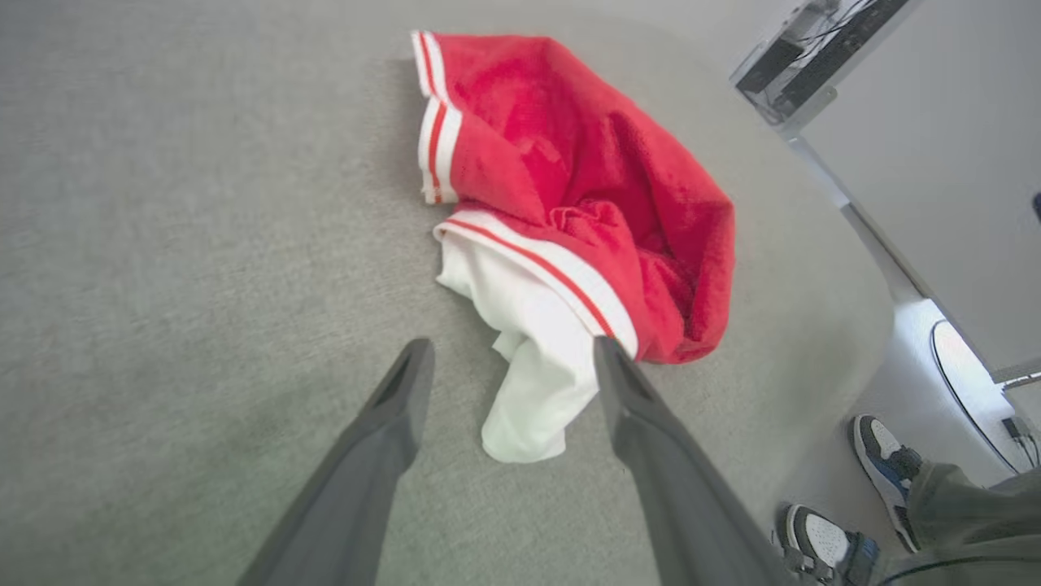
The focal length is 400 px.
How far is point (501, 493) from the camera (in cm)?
16.3
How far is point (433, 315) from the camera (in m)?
0.181
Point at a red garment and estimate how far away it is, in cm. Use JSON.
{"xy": [543, 151], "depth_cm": 20.0}
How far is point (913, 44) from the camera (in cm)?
100.6
